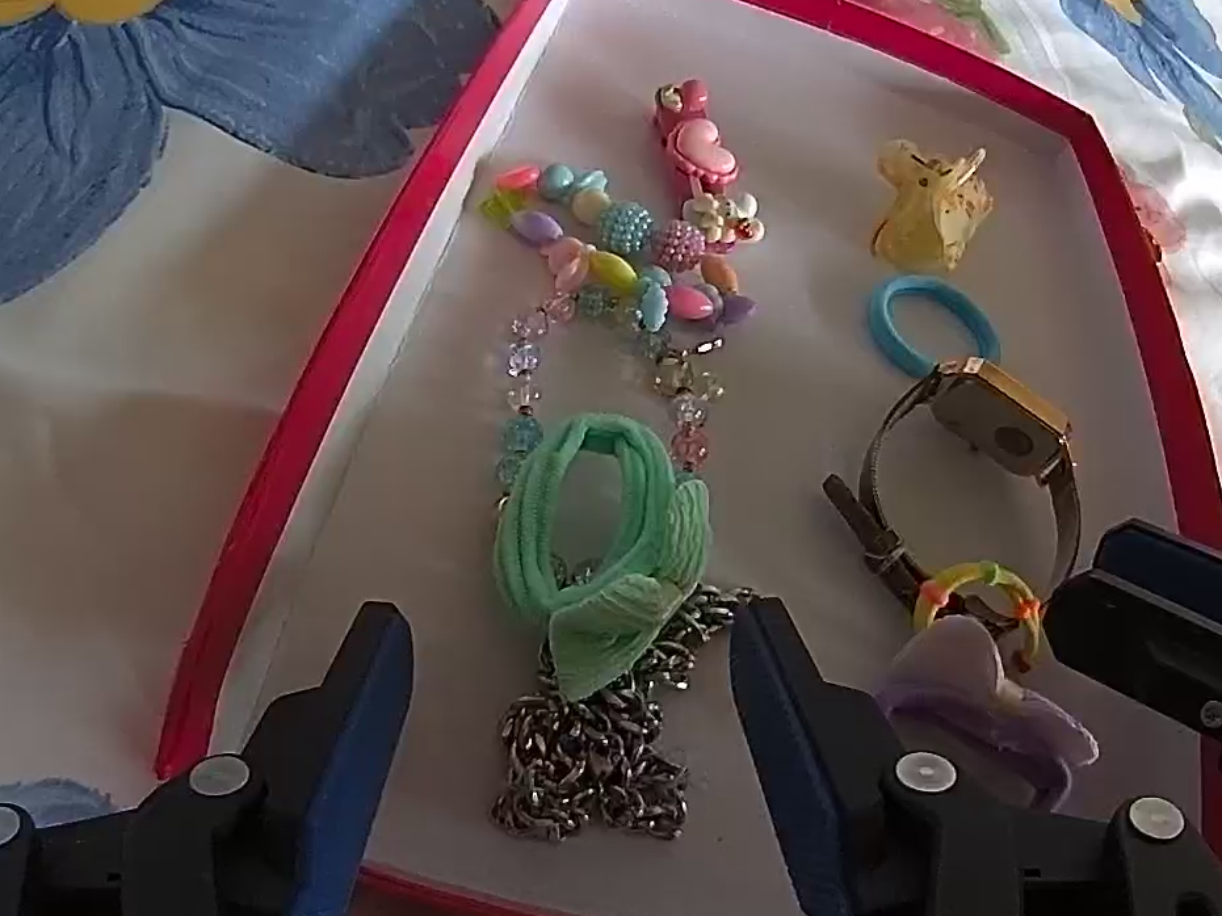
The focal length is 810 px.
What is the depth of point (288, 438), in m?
0.132
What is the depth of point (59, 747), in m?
0.108
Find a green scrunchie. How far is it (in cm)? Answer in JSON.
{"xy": [605, 620], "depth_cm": 13.0}
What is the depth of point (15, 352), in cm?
13.9
